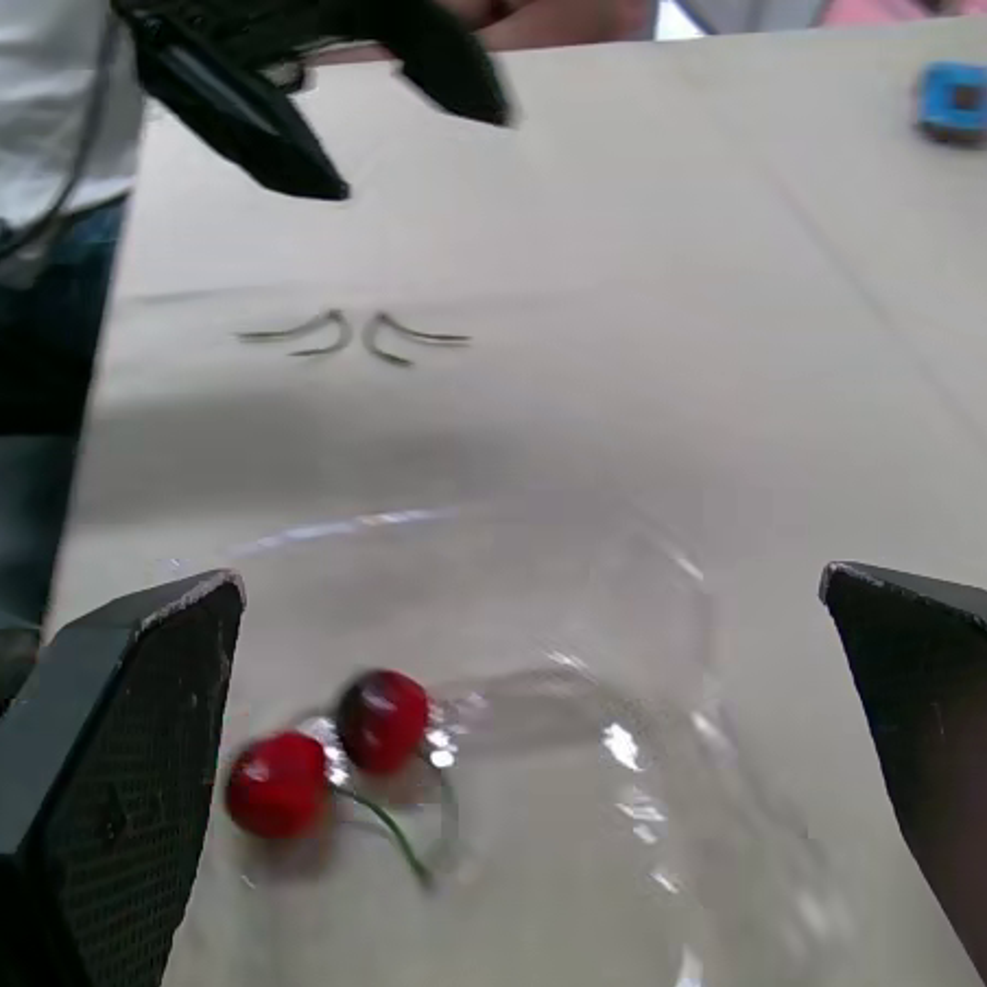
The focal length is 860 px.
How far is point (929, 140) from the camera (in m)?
0.544
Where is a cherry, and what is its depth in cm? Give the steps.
Location: (276, 787)
Edges: (276, 734), (276, 837)
Apparent size = 837 - 734 = 103 px
Real size ≈ 2.9 cm
Depth = focal length · real size / apparent size = 860 · 2.9 / 103 = 24.2 cm
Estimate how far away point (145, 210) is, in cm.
51.2
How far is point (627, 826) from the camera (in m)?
0.263
